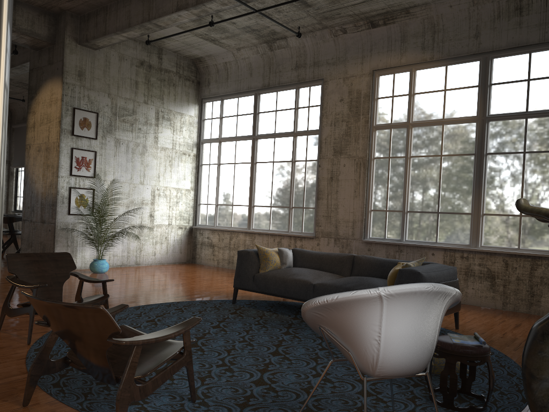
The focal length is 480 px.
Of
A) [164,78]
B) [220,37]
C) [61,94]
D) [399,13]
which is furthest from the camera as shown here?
[164,78]

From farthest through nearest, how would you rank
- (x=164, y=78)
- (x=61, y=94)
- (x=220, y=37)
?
1. (x=164, y=78)
2. (x=220, y=37)
3. (x=61, y=94)

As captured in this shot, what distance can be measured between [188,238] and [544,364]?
10.9 m

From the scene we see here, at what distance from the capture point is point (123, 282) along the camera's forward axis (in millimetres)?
8592

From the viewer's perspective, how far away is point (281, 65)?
10873mm

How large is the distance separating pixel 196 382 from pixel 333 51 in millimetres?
8134

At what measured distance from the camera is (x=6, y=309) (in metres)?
4.89

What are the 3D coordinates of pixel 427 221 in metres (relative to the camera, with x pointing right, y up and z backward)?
(2.81, -0.01, -8.76)

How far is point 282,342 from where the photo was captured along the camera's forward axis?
507cm

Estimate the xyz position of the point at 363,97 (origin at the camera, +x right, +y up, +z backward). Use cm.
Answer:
(179, 248, -954)

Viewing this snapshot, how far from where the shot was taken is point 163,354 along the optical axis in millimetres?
3287

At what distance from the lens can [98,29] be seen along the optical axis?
30.8 feet

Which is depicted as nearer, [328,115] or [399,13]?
[399,13]

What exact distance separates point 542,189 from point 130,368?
7.16 m

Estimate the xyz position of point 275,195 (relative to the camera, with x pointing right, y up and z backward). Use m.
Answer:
(0.02, 0.61, -10.98)

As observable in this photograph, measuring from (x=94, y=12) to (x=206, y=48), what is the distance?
2.69 m

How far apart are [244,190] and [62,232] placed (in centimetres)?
415

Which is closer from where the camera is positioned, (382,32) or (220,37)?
(382,32)

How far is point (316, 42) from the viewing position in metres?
10.2

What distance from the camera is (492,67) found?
8119 millimetres

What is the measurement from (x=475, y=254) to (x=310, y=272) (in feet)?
10.8

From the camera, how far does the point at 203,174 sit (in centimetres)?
1246
